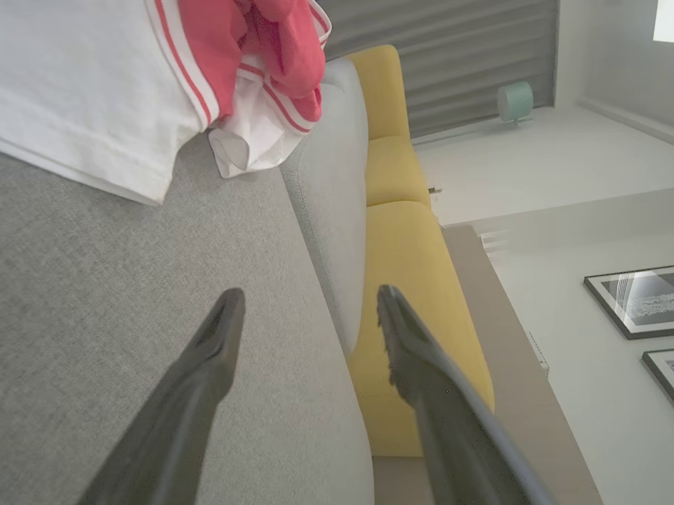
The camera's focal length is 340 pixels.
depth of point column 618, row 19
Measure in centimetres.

292.9 cm

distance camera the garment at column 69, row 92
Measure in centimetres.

12.5 cm

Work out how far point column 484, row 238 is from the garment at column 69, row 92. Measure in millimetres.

2244 mm

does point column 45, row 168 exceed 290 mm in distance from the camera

No

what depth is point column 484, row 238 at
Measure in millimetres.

2141 mm

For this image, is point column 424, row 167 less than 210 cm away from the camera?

No

